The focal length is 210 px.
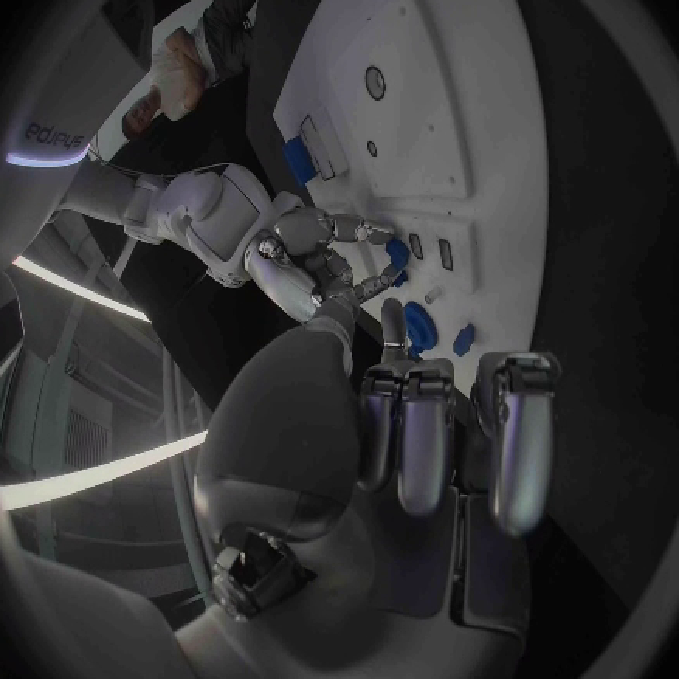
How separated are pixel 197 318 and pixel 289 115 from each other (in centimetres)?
145.4

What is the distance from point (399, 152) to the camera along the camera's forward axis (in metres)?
0.134

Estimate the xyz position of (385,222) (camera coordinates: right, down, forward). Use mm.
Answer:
(48, -100, 208)

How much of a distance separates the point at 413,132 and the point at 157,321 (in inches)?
71.34

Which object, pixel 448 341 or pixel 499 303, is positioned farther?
pixel 448 341

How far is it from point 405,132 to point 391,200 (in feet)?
0.241

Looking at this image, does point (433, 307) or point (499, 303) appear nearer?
point (499, 303)

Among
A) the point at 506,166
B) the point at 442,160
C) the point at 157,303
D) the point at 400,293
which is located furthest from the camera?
the point at 157,303

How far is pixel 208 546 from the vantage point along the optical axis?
131.1cm

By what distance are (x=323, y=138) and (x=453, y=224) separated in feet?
0.528

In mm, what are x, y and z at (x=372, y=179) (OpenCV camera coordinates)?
(32, -126, 183)

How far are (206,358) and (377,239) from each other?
61.43 inches

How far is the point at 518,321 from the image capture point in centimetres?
12.8

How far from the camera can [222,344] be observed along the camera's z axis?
1.415m

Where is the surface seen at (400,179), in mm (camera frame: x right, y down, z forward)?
(50, -106, 151)

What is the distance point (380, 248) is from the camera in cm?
26.6

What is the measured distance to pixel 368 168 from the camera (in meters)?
0.178

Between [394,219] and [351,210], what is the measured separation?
10.0cm

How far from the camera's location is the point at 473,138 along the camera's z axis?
0.285 ft

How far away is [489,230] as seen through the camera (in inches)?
4.50

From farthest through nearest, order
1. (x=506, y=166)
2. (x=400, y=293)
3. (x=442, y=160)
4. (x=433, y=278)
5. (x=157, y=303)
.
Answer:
1. (x=157, y=303)
2. (x=400, y=293)
3. (x=433, y=278)
4. (x=442, y=160)
5. (x=506, y=166)

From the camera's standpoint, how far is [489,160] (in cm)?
8.7

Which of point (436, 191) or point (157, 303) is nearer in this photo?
point (436, 191)
